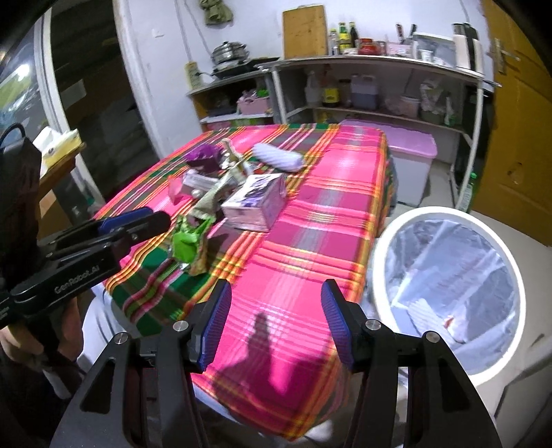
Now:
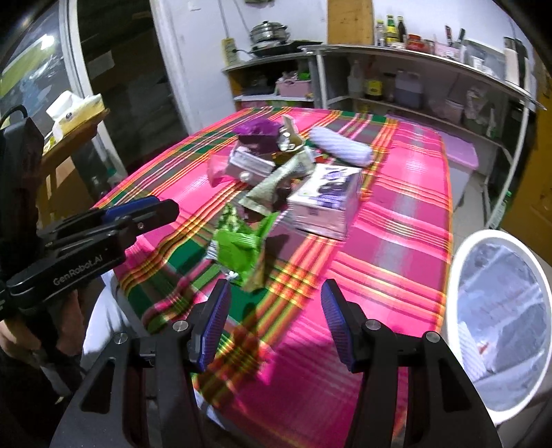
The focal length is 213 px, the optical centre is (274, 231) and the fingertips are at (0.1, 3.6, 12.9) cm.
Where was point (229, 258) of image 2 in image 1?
[181, 253]
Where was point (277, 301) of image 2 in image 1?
[216, 281]
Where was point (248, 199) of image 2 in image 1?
[195, 209]
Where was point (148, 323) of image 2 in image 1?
[126, 310]
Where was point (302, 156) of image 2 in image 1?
[233, 171]
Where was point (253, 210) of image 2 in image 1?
[200, 218]
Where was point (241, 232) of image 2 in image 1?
[188, 233]
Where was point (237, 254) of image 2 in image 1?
[185, 249]
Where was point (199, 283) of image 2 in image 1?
[163, 276]
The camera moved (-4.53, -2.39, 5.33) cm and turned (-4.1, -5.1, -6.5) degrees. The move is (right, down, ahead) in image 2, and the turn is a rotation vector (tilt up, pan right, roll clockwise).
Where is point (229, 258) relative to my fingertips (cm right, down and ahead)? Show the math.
Match in image 1: (181, 253)
Lens distortion: small
Without the rotation = (181, 253) rotated by (4.1, 5.1, 6.5) degrees = (202, 228)
Shift in y = 228 - 258 = -30 px
Pixels from centre = 228 - 231 = -3 px
Depth = (focal length × move down - pixels from centre × move ahead) / shift = (213 × (-2.39) - (-3) × 5.33) / (-30) = (-509.07 - (-15.99)) / (-30) = -493.08 / (-30) = 16.4 cm
Right of the camera = (x - centre x) × depth / focal length = (229 - 274) × 16.4 / 213 = -3.5 cm
Down from the camera = (y - centre y) × depth / focal length = (258 - 231) × 16.4 / 213 = 2.1 cm
Offset = (right, down, depth) - fingertips = (-3.5, 2.1, 16.4) - (0.1, 3.6, 12.9) = (-3.6, -1.5, 3.5) cm
Is that point where the fingertips would close? no
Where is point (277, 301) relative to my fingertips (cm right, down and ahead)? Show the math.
Match in image 1: (216, 281)
Lens distortion: too large to triangulate
Depth ≈ 15.3 cm
Right of the camera ≈ 0.2 cm
Down from the camera ≈ 5.2 cm
Offset = (right, down, depth) - fingertips = (0.2, 5.2, 15.3) - (0.1, 3.6, 12.9) = (0.1, 1.6, 2.4) cm
Is that point where the fingertips would close? no
